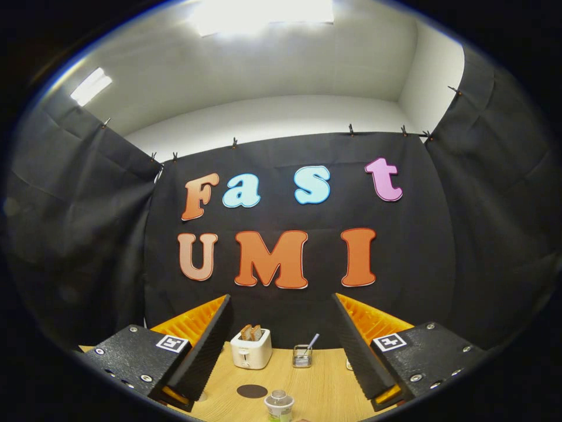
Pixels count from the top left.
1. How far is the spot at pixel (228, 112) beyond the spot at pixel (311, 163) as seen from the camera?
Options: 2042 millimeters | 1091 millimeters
1091 millimeters
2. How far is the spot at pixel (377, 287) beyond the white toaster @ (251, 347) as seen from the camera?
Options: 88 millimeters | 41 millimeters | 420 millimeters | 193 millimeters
193 millimeters
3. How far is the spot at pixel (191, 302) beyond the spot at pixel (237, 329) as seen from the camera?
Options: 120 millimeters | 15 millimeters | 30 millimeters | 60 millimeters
120 millimeters
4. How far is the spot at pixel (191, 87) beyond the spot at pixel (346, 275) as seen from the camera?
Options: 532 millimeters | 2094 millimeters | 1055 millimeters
1055 millimeters
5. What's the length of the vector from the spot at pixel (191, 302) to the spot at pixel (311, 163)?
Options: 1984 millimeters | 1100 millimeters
1100 millimeters
